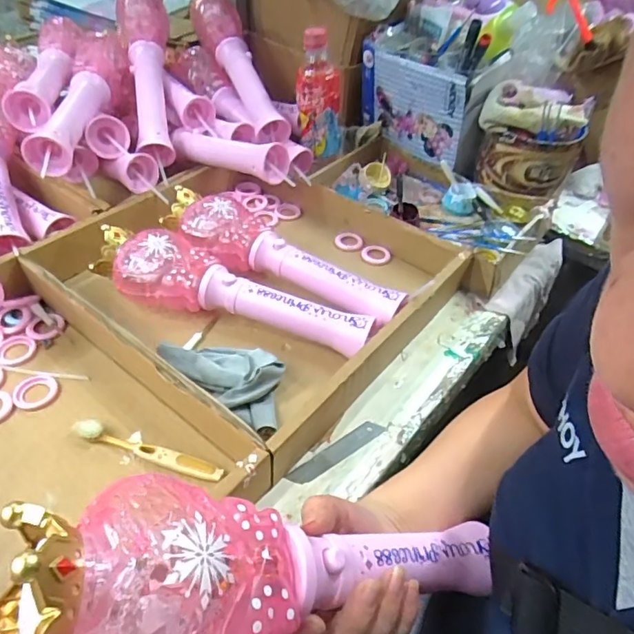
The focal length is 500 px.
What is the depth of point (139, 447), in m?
0.414
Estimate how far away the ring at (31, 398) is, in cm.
46.5
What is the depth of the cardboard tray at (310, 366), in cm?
58.5
